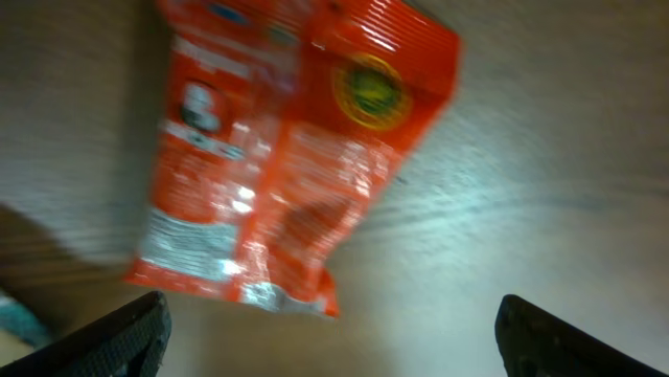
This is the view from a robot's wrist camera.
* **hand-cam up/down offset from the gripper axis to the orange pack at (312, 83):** 0.055 m up.
